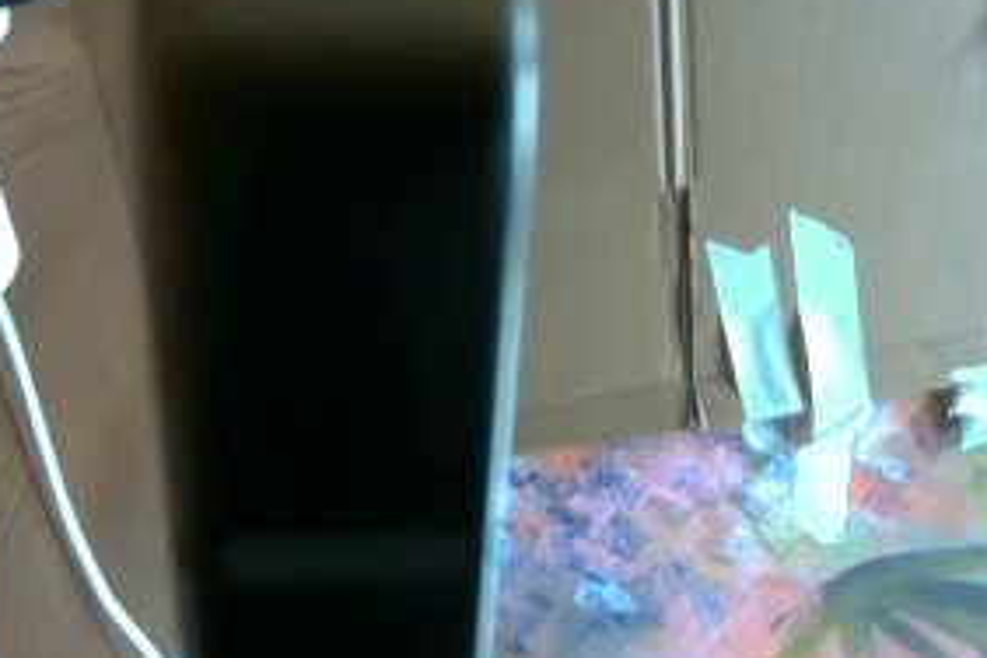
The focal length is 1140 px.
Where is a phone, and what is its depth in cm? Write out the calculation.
Location: (337, 470)
Endpoints: (169, 469), (502, 469)
Apparent size = 502 - 169 = 333 px
True size ≈ 1.5 cm
Depth = focal length · true size / apparent size = 1140 · 1.5 / 333 = 5.1 cm
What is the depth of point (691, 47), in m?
0.873
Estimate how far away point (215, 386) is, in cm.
4.8
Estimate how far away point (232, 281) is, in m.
0.045
